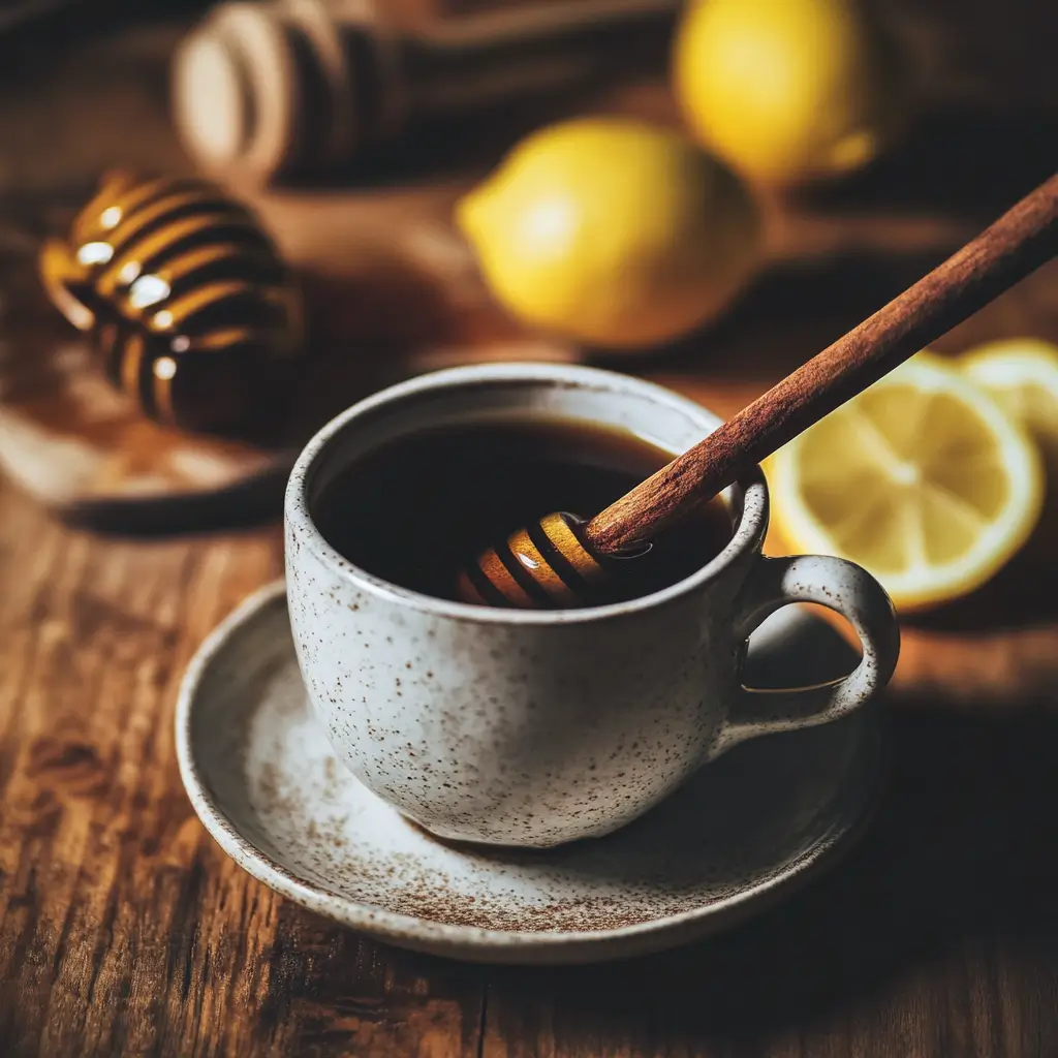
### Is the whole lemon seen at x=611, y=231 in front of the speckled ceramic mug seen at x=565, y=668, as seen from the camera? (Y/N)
N.

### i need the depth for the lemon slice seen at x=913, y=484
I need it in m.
0.464

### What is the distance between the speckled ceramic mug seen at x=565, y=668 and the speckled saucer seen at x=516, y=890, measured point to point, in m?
0.054

